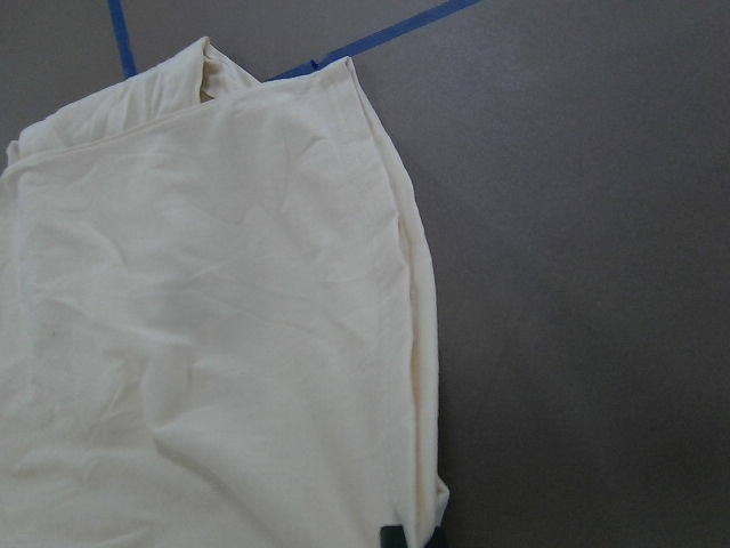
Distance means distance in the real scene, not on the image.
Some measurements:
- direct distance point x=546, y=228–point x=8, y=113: 0.393 m.
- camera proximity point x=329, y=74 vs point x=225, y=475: Point x=225, y=475.
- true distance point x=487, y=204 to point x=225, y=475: 0.202 m.
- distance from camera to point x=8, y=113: 0.393 m.
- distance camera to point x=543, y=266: 0.283 m.
